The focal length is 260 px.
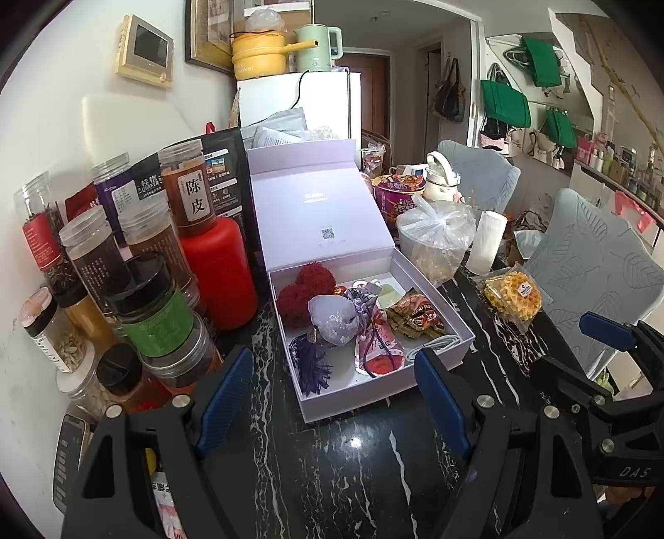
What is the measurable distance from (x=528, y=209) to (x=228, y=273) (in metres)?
2.27

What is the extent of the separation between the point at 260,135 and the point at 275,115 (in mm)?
65

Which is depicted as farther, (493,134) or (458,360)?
(493,134)

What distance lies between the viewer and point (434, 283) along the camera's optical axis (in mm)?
425

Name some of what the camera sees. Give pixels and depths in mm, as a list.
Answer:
- purple tassel (313, 367): 295 mm
- red bottle (220, 274): 308 mm
- lilac sachet pouch (336, 321): 273 mm
- pink packet (380, 352): 322 mm
- open lilac gift box (465, 332): 291 mm
- wrapped waffle (512, 296): 339 mm

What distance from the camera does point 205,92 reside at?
63.1 cm

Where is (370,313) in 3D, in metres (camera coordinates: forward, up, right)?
(0.345, -0.044, 0.055)

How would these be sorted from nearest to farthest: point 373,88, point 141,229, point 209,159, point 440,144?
point 141,229 < point 209,159 < point 440,144 < point 373,88

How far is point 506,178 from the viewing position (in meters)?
0.56

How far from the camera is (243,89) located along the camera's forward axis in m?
0.77

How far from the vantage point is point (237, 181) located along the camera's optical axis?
0.38 m

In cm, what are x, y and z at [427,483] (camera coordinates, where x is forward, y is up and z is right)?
(19.1, -21.3, 10.2)

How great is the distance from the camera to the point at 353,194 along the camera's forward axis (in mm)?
469

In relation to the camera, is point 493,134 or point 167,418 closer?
point 167,418

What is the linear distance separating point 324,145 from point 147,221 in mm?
385

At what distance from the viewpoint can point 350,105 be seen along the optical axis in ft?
2.90

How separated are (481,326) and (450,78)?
2367mm

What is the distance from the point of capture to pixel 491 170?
0.65 metres
